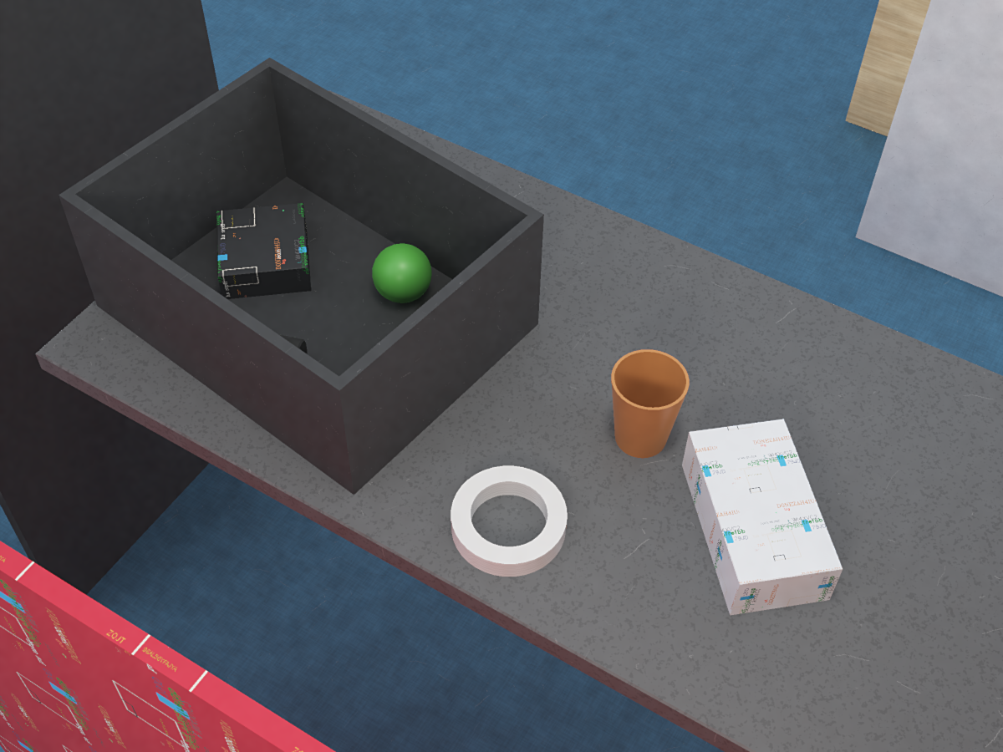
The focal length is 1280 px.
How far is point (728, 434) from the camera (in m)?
1.274
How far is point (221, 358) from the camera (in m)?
1.303
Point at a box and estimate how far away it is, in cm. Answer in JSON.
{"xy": [262, 251], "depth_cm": 144.9}
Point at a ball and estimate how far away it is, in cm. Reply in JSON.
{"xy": [401, 273], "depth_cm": 140.6}
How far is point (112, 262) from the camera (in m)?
1.337
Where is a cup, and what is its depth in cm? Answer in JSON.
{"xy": [650, 389], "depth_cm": 132.7}
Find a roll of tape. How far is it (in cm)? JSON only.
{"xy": [508, 556], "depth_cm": 122.4}
